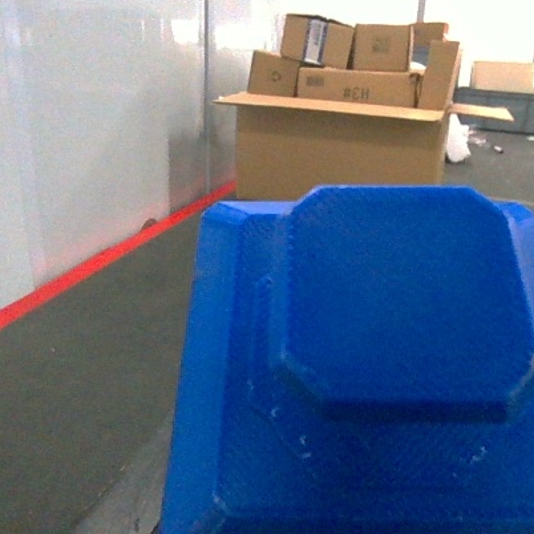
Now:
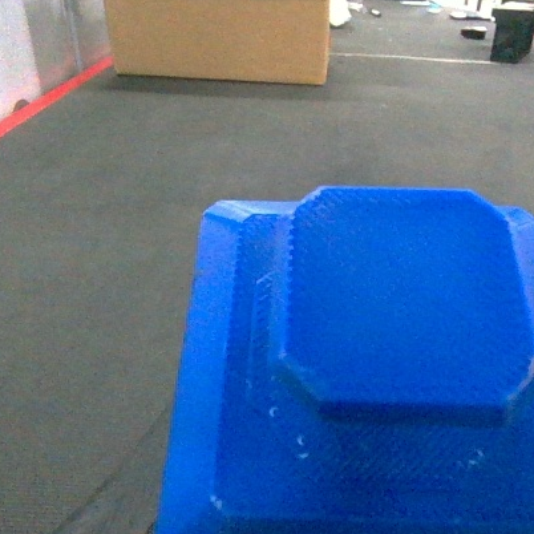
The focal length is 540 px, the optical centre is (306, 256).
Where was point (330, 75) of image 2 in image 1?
hidden
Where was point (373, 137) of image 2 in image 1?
hidden
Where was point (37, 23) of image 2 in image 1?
[178, 154]
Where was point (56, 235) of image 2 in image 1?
[143, 365]
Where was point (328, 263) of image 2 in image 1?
moved
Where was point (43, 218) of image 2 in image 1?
[137, 344]
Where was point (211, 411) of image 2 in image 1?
moved
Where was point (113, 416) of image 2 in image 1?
out of view
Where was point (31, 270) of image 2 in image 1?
[112, 399]
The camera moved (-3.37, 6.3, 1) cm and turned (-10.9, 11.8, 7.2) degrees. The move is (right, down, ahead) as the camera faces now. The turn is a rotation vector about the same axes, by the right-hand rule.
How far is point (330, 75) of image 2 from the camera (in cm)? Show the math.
Same point in image 1: hidden, so can't triangulate
Estimated depth ≈ 123.7 cm
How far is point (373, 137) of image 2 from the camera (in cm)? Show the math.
Same point in image 1: hidden, so can't triangulate
Estimated depth ≈ 87.8 cm
